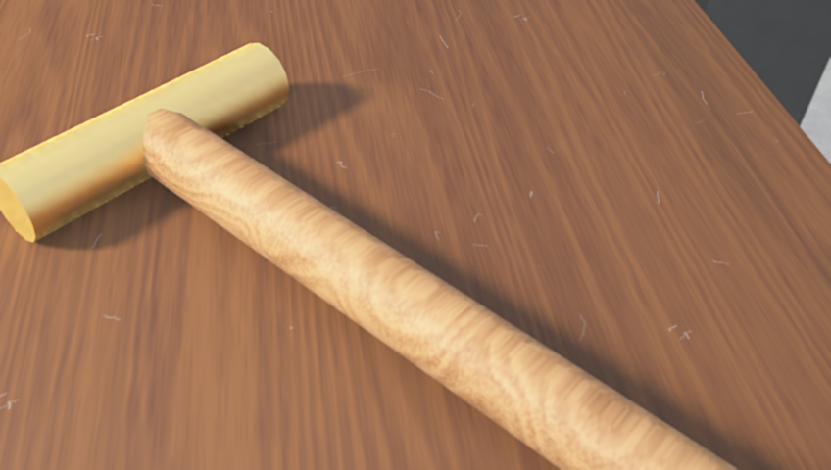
1. How far away does the spot at (196, 127) sit from the point where this was shot?
0.28 meters from the camera.
2. How far away does the spot at (559, 341) sit from the point where this was shot?
About 0.25 meters.
3. Length of the straight line joining the spot at (482, 108) and the spot at (235, 421)?
Around 0.17 meters, point to point.
